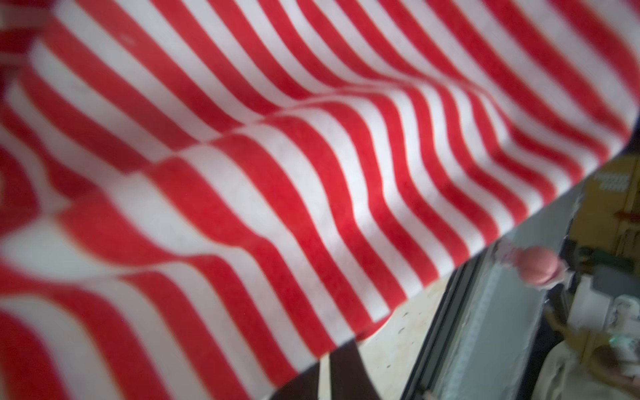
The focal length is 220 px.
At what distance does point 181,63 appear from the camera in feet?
0.241

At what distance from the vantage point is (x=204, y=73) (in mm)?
76

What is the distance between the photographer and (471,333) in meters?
0.294

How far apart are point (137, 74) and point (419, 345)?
0.285 meters

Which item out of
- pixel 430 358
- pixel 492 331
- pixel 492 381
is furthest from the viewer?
pixel 492 381

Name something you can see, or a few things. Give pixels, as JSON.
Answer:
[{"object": "striped cloth", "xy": [277, 173]}]

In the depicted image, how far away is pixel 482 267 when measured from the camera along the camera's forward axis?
11.20 inches

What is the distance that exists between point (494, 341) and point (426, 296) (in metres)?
0.256

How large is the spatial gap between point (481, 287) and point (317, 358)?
0.303 metres

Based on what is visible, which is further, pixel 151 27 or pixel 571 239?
pixel 571 239

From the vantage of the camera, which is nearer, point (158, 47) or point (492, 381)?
point (158, 47)

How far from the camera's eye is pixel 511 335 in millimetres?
415

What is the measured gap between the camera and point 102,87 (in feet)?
0.217

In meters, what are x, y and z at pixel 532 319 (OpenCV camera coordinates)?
(0.469, 0.262, 0.498)

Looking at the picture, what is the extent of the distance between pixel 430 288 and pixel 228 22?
0.809 feet

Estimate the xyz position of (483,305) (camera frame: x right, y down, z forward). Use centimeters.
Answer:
(21.9, 14.1, 30.3)

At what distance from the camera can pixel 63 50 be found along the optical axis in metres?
0.061

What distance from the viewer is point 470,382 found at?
31.9cm
